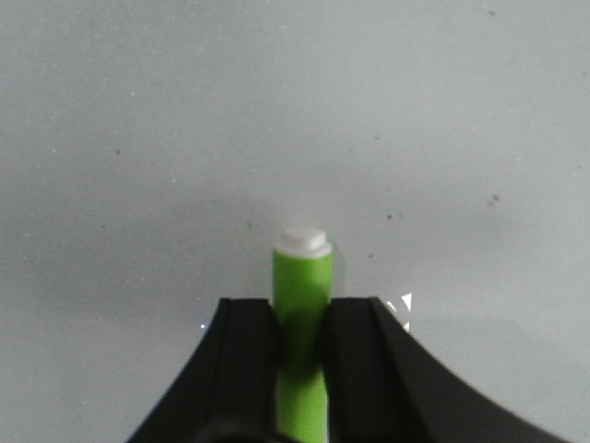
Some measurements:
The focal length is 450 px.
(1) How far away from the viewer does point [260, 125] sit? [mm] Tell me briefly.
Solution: That's 125 millimetres.
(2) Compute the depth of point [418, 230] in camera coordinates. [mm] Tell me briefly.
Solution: Somewhere near 132 millimetres.
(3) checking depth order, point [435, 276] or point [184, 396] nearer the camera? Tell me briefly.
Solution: I'd say point [184, 396].
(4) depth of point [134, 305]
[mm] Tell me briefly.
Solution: 133 millimetres or so.
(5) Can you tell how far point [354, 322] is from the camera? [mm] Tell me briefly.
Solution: I'd estimate 102 millimetres.
